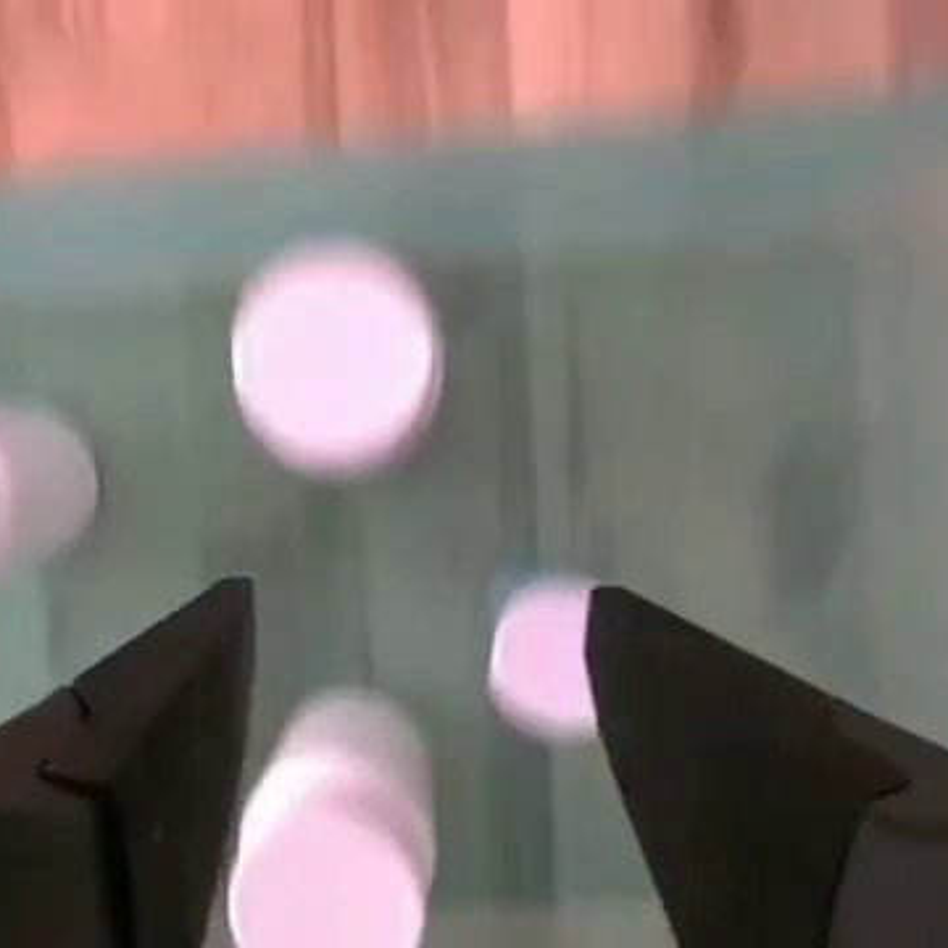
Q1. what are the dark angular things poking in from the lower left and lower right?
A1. the gripper's fingers

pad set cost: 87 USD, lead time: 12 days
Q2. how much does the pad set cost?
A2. 87 USD

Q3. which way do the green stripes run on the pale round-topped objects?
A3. no stripes, they're plain pinkish-white

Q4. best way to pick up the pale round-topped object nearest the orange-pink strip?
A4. Center over it and close gently on opposite sides so it doesn't tip.

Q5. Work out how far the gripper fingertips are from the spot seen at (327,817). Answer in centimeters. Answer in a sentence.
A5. From the end effector fingertips to the spot seen at (327,817) it is 5.4 centimetres.

